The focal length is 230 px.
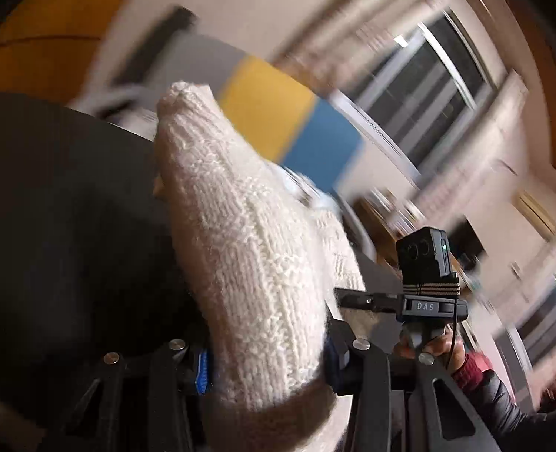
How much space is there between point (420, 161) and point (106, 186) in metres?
2.069

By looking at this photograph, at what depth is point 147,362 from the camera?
0.202ft

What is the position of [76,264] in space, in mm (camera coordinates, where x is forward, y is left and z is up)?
(179, 225, -39)

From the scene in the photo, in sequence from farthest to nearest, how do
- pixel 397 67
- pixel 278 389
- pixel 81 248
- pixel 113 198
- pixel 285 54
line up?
pixel 397 67
pixel 285 54
pixel 113 198
pixel 81 248
pixel 278 389

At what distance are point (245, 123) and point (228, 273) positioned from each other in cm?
103.5

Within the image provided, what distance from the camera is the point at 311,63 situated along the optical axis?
980 millimetres

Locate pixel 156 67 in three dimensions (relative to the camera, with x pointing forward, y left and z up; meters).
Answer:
(0.765, 0.549, 0.754)

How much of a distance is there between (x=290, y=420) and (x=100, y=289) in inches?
8.97

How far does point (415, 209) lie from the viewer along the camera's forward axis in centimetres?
152.3

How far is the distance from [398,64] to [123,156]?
1.741 meters

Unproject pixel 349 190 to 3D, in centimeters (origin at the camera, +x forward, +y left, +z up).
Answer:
(158.7, -51.5, 25.9)

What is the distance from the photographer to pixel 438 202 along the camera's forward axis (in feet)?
5.036

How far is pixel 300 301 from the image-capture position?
8.4cm

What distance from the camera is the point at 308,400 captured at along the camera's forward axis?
0.231ft

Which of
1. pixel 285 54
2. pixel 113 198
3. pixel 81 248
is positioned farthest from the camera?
pixel 285 54

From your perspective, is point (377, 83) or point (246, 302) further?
point (377, 83)

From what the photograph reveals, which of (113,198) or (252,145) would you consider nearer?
(113,198)

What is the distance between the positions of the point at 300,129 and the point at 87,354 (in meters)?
1.139

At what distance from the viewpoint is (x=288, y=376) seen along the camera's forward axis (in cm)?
7.1

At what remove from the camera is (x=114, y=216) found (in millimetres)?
262

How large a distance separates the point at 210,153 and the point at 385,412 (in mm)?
124

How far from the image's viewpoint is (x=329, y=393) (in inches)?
2.97

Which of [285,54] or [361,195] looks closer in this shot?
[285,54]
